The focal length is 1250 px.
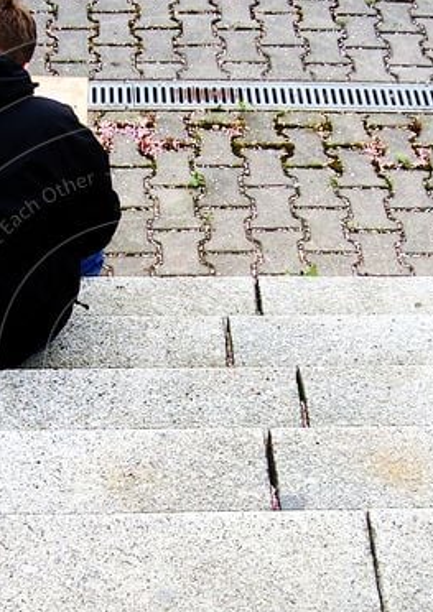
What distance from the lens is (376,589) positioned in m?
2.61

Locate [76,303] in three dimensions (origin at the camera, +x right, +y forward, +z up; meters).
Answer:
(-0.50, 4.49, 0.01)

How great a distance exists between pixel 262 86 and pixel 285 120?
0.30m

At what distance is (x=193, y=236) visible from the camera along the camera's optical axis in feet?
18.4

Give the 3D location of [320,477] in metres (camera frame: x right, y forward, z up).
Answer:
(0.26, 3.07, -0.42)

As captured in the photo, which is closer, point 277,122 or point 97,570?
point 97,570

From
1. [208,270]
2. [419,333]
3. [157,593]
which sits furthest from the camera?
[208,270]

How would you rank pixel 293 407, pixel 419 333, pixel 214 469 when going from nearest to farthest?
1. pixel 214 469
2. pixel 293 407
3. pixel 419 333

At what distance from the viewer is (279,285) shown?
16.5ft

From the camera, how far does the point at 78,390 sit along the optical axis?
141 inches

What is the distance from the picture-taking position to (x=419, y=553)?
2687mm

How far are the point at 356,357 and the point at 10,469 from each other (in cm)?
159

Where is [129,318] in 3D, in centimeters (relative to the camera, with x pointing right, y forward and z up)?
(-31, 446, -4)

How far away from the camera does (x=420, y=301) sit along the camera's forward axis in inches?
195

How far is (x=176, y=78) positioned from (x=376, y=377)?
3.07m

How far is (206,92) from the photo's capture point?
21.0 feet

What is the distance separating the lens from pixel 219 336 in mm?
4348

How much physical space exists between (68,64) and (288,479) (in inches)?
154

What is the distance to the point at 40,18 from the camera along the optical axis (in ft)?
22.1

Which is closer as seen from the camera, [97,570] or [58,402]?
[97,570]

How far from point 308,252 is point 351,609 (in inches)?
124

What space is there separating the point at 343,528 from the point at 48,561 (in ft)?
2.13

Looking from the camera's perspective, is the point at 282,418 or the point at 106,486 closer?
the point at 106,486
